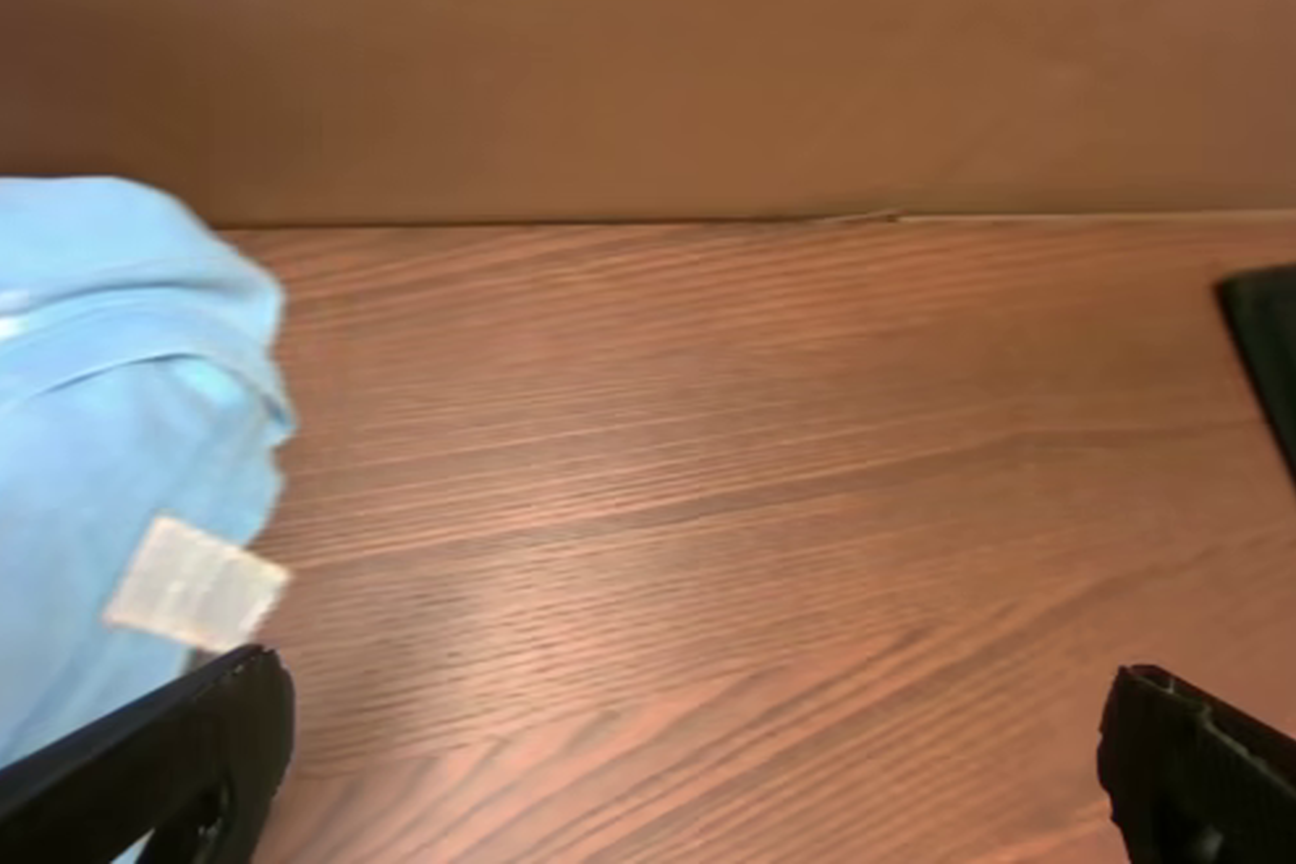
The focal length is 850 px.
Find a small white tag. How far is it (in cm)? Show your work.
Pixel: (195, 598)
Endpoints: (176, 641), (220, 540)
Size in pixels = √((220 − 176)² + (641 − 540)²) = 110 px
Physical size ≈ 2.7 cm
Distance = focal length × physical size ÷ size in pixels = 850 × 2.7 ÷ 110 = 20.9 cm
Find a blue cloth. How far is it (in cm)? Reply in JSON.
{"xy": [74, 401], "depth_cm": 21.1}
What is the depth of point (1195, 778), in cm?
7.8
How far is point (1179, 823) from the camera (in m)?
0.08
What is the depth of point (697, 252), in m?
0.50
